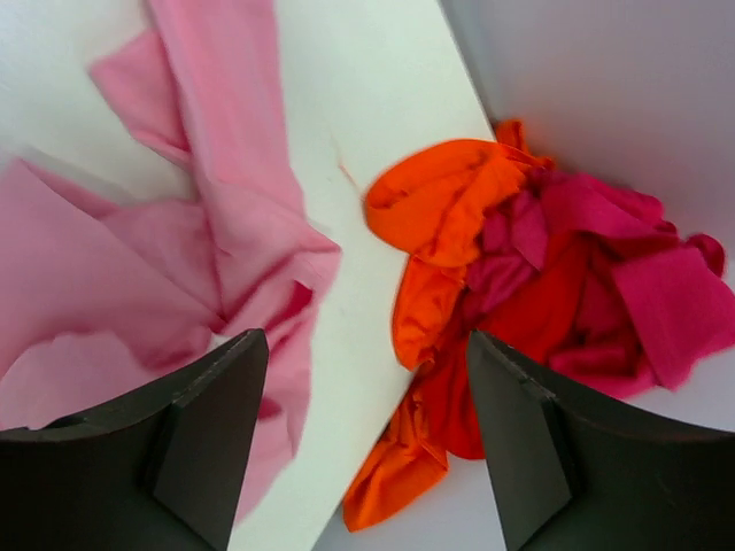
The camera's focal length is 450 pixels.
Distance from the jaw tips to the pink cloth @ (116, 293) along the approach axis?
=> Around 7.3 cm
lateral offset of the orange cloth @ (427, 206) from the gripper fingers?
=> 5.7 cm right
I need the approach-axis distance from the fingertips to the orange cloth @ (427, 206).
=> Around 23.9 cm
